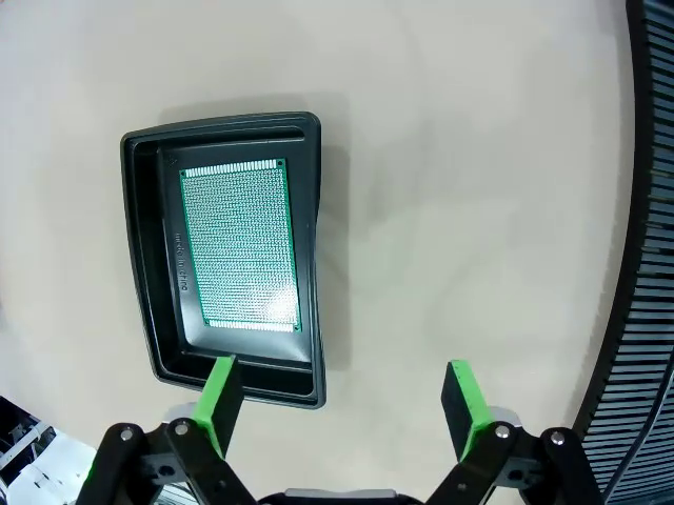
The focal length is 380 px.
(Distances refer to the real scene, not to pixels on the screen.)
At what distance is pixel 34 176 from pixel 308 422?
35.2 centimetres

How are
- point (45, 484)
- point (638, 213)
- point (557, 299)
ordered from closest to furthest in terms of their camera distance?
1. point (638, 213)
2. point (557, 299)
3. point (45, 484)

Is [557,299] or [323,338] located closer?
[557,299]

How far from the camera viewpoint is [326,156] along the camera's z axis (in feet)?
0.732

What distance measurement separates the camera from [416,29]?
0.618ft

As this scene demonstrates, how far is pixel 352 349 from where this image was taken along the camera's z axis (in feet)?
0.850

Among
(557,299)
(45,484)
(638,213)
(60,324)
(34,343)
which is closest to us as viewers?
(638,213)

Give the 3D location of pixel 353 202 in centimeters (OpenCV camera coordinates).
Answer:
(1.0, -3.6, 22.8)

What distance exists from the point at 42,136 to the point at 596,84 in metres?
0.449

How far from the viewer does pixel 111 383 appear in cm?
33.6

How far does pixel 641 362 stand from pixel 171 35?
40.5cm

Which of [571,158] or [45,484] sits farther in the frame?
[45,484]

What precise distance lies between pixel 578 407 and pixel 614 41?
264mm

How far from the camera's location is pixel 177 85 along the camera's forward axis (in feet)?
0.746

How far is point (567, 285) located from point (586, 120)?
10.6cm

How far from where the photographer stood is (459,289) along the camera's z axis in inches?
9.06

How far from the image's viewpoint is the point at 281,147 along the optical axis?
226 millimetres

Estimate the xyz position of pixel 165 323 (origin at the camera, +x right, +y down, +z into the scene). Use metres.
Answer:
(-0.132, 0.047, 0.268)

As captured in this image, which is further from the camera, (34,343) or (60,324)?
(34,343)

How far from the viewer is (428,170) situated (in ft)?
0.699

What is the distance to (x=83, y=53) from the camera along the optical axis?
0.233 meters

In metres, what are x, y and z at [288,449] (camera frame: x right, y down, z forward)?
(-0.043, 0.167, 0.305)

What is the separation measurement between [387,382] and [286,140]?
0.180m
